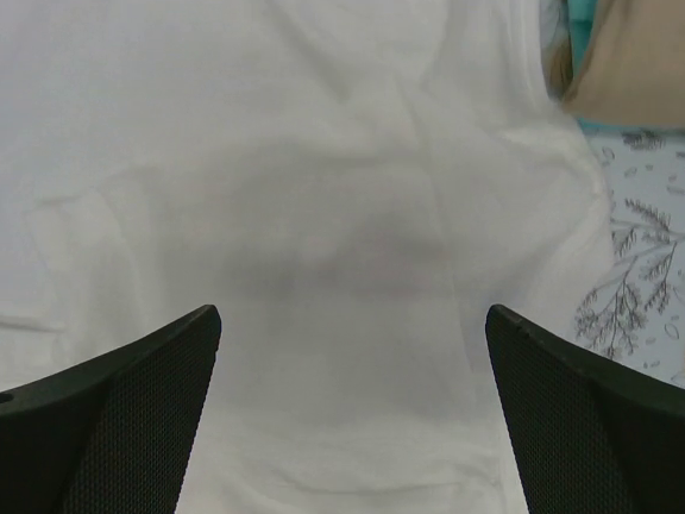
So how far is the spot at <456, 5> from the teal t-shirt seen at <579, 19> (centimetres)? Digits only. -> 5.3
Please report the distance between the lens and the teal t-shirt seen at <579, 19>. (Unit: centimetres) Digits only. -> 19.4
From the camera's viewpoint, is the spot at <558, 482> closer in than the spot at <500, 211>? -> yes
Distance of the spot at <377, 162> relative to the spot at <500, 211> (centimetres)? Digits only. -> 6.2
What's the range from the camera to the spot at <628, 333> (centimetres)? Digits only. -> 22.6
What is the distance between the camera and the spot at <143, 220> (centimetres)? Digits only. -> 22.1
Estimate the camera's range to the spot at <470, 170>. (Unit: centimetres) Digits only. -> 21.5
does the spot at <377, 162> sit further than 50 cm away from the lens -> no
